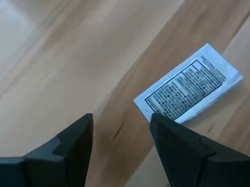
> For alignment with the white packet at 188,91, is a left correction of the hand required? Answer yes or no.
no
